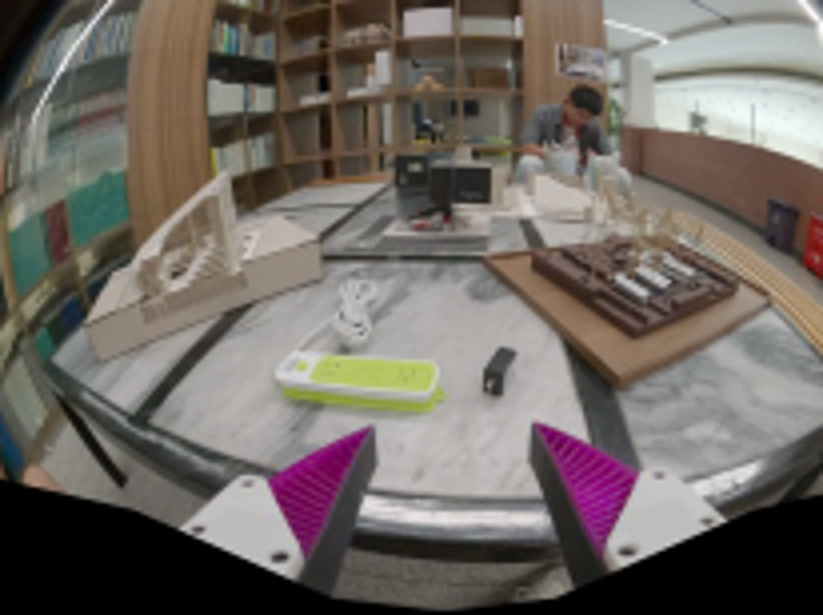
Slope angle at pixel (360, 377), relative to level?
2 deg
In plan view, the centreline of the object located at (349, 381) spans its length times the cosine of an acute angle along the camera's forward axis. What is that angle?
79 deg
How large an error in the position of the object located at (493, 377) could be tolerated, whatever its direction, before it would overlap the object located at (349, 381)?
4.7 cm
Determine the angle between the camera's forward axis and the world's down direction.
61 deg
